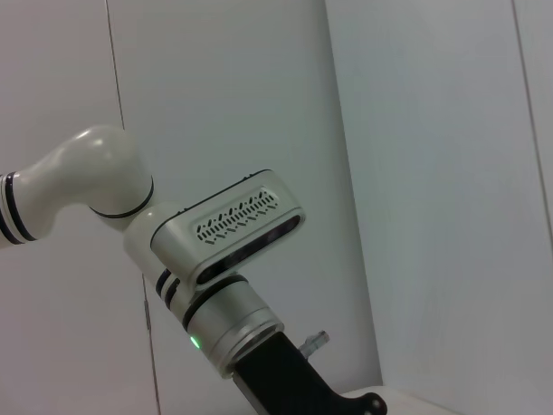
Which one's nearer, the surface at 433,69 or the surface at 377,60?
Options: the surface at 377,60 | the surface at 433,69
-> the surface at 433,69
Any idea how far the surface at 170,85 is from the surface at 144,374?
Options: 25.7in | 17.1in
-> 17.1in
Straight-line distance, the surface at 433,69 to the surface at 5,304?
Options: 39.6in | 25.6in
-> 25.6in
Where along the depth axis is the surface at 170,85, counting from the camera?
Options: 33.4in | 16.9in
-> 33.4in
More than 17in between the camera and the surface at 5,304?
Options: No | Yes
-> Yes
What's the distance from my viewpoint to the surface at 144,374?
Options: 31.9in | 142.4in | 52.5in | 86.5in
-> 31.9in
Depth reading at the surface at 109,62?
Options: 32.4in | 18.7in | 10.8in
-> 32.4in
